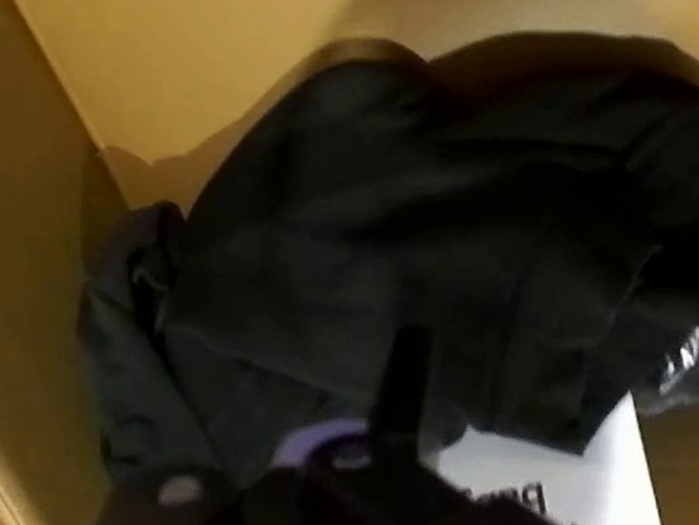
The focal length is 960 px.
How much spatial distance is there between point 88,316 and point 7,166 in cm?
11.4

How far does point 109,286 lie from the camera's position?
711mm

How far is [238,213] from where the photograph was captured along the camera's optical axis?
68.6cm

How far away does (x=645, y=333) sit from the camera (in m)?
0.596

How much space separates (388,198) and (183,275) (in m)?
0.160

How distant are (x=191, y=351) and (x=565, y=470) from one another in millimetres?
273

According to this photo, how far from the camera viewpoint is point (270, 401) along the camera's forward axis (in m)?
0.679

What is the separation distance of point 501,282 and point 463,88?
17.4 centimetres

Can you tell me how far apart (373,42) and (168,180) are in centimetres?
20.6

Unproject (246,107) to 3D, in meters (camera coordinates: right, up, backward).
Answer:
(-0.074, 0.117, -0.753)

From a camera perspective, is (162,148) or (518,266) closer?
(518,266)

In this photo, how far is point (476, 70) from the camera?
27.49 inches

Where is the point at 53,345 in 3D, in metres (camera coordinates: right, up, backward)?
(-0.195, -0.056, -0.697)

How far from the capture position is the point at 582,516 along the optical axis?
0.657m

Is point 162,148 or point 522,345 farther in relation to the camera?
point 162,148

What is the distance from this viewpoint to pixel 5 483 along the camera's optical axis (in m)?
0.623

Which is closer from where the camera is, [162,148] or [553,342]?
[553,342]

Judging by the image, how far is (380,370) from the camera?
0.628 m

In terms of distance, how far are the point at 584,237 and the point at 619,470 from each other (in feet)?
0.597

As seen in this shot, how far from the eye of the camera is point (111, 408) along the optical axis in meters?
0.711

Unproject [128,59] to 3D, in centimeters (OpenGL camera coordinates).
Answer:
(-15.9, 15.0, -75.8)
